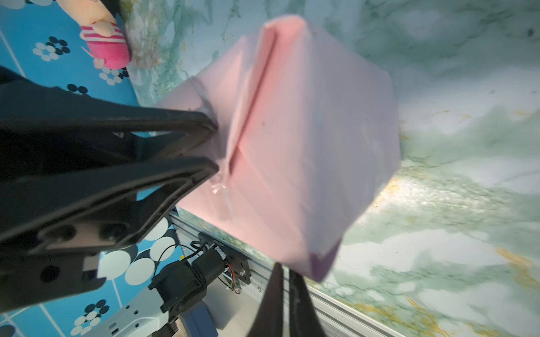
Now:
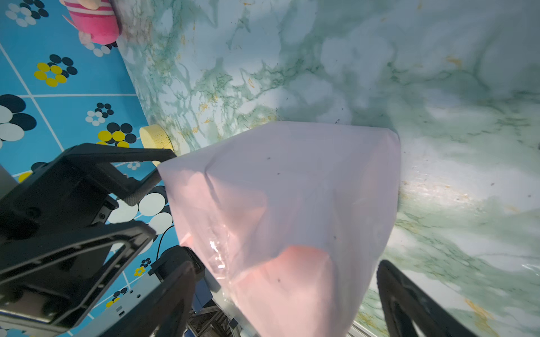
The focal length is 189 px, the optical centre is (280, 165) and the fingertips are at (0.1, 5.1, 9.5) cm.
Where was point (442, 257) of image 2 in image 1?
[457, 199]
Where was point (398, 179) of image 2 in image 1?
[397, 118]
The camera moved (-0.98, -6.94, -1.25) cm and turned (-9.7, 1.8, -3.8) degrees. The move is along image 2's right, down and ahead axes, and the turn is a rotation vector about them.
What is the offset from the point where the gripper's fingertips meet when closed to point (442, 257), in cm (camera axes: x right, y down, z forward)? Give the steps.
In image 1: (457, 199)
Lens distortion: small
Corrected for the turn = (457, 199) rotated by (9.7, -1.8, 3.8) degrees = (441, 177)
Disparity in y = 177 - 257 = -80 px
Pixels from centre = 177 - 165 = 12 px
Depth = (focal length * move down - pixels from centre * move ahead) / disparity = (189 * (-6.94) - 12 * (-1.25)) / (-80) = (-1311.66 - (-15)) / (-80) = -1296.66 / (-80) = 16.2 cm
Right of the camera ~ 13.9 cm
Down from the camera ~ 7.4 cm
From the fingertips = (right, down, depth) - fingertips = (13.9, 7.4, 16.2) - (0.1, 5.1, 9.5) = (13.8, 2.3, 6.7) cm
Would closing now pinch that exact spot? no
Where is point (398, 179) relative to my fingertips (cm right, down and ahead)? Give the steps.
In image 1: (397, 118)
Lens distortion: small
Corrected for the turn = (397, 118) rotated by (9.7, -1.8, 3.8) degrees = (399, 92)
Disparity in y = 92 - 179 = -87 px
Pixels from centre = 92 - 165 = -73 px
Depth = (focal length * move down - pixels from centre * move ahead) / disparity = (189 * (-6.94) - (-73) * (-1.25)) / (-87) = (-1311.66 - 91.25) / (-87) = -1402.91 / (-87) = 16.1 cm
Right of the camera = (x - centre x) * depth / focal length = (398 - 280) * 16.1 / 189 = 10.1 cm
Down from the camera = (y - centre y) * depth / focal length = (179 - 165) * 16.1 / 189 = 1.2 cm
From the fingertips = (right, down, depth) - fingertips = (10.1, 1.2, 16.1) - (0.1, 5.1, 9.5) = (10.0, -3.9, 6.6) cm
Would closing now pinch that exact spot? no
